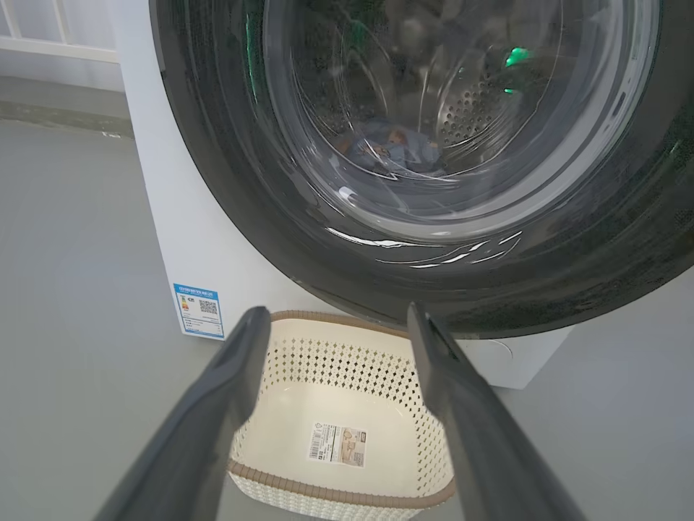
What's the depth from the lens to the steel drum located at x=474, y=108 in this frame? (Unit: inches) Roughly 13.7 inches.
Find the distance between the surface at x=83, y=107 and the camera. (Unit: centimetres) Roughly 103.1 centimetres.
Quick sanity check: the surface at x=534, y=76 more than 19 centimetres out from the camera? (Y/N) Y.
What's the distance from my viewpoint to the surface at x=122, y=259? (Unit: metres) Roughly 0.733 metres.
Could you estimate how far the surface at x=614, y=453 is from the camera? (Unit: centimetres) Roughly 55.6 centimetres.
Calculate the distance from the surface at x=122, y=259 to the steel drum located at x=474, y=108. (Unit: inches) Roughly 28.5 inches.
